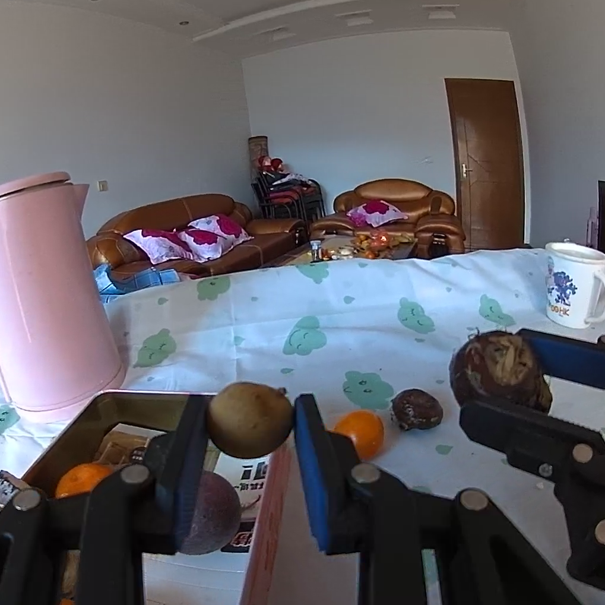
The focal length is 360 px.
How wide does the round brown-green fruit at <249, 417> measure? Answer in a sentence.
From the image, the width of the round brown-green fruit at <249, 417> is estimated at 26 millimetres.
Which sits in front relative to the camera, the round brown-green fruit at <249, 417> or the pink kettle? Answer in a sentence.
When the round brown-green fruit at <249, 417> and the pink kettle are compared by distance to the camera, the closer is the round brown-green fruit.
Judging from the image, how far is the dull purple fruit at <216, 522> from the round brown-green fruit at <249, 417>? Answer in a sentence.
The 3D distance between the dull purple fruit at <216, 522> and the round brown-green fruit at <249, 417> comes to 90 millimetres.
Depth reading at the dull purple fruit at <216, 522>? Answer in a sentence.
The dull purple fruit at <216, 522> has a depth from the camera of 156 millimetres.
